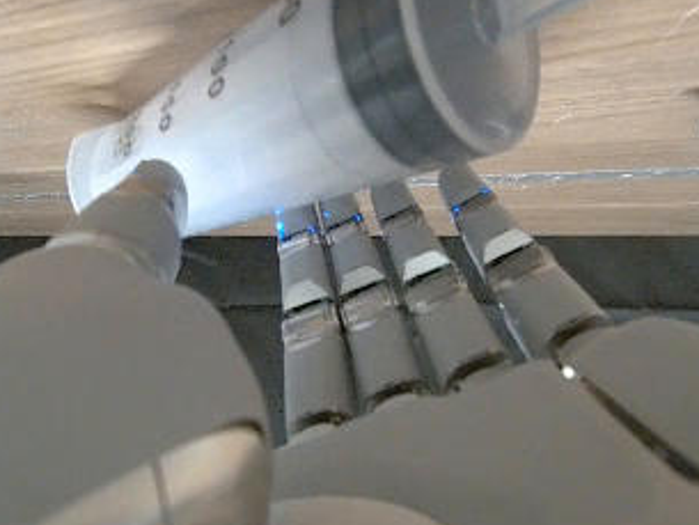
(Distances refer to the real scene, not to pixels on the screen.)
The segment joining the point at (x=564, y=161) and the point at (x=599, y=253) has a length of 30.4 cm.
The point at (x=599, y=253) has a depth from the camera of 55.1 cm.
Of the point at (x=564, y=161) and the point at (x=14, y=97), the one sitting further away is the point at (x=564, y=161).
Seen from the camera, the point at (x=697, y=99) lies at a depth of 20.1 cm.
